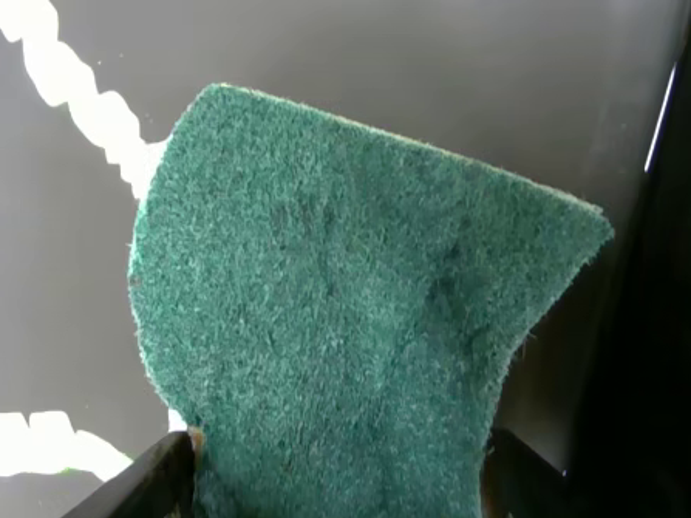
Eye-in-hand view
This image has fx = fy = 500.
### Determine whether the green sponge located at (353, 265) is within 2 centimeters of the end-effector fingertips.
No

